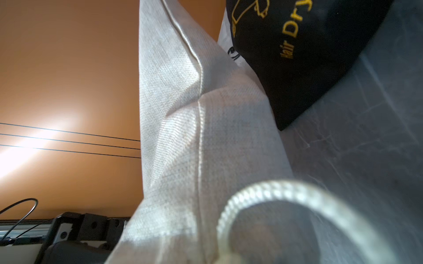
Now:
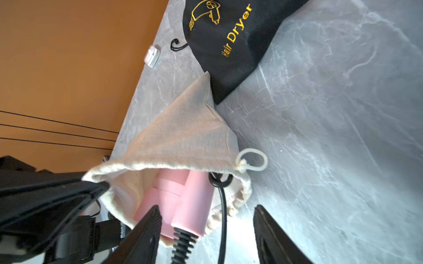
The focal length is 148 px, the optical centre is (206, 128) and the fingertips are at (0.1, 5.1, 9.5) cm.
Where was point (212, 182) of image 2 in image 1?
out of view
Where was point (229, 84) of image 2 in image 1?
[299, 99]
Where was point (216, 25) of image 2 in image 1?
[265, 18]
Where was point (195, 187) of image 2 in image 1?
out of view
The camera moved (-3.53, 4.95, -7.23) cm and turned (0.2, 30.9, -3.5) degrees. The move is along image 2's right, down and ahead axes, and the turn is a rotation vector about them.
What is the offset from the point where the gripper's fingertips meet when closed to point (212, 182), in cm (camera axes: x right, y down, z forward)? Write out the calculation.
Match in image 1: out of view, so can't triangulate
Depth by eye: about 14.7 cm
Right of the camera: about 0.5 cm
Down from the camera: about 4.9 cm
Offset = (right, down, depth) - fingertips = (0.5, 4.9, 14.7) - (0.1, 5.1, 9.5) = (0.4, -0.2, 5.2) cm
Between the fingers? no
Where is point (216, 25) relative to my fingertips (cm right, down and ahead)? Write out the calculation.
Match in image 1: (265, 18)
Lens distortion: small
Without the rotation = (265, 18) rotated by (-0.2, -30.9, 3.5) degrees = (188, 28)
Disparity in x = 188 - 216 = -28 px
Pixels from centre = 188 - 206 = -18 px
Depth = (focal length * move right - pixels from centre * move ahead) / disparity = (148 * (-3.53) - (-18) * (-7.23)) / (-28) = (-522.44 - 130.14) / (-28) = -652.58 / (-28) = 23.3 cm
Right of the camera: about 1.6 cm
Down from the camera: about -15.2 cm
Offset = (right, down, depth) - fingertips = (1.6, -15.2, 23.3) - (0.1, 5.1, 9.5) = (1.5, -20.3, 13.8) cm
Between the fingers? no
